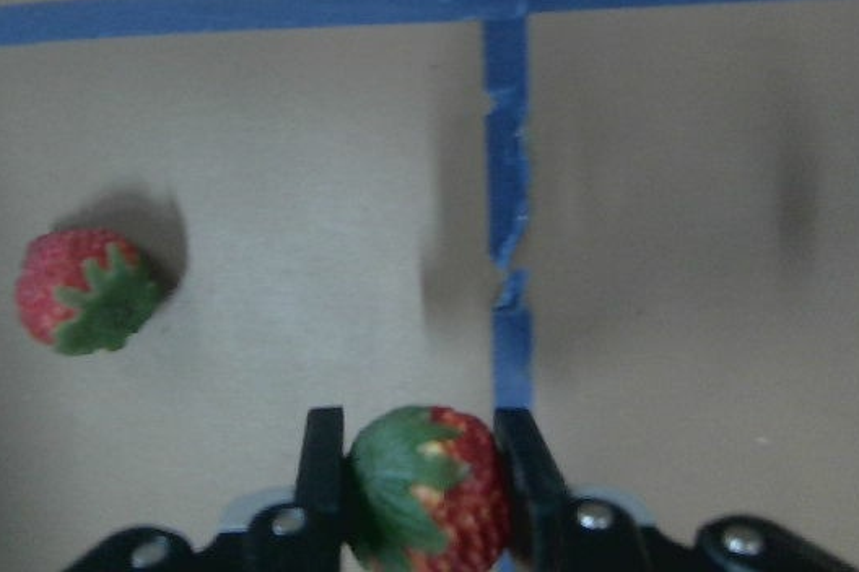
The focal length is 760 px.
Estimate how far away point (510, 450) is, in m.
0.138
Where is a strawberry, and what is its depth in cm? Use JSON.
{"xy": [427, 491], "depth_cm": 12.4}
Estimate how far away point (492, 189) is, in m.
0.176
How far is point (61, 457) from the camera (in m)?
0.219
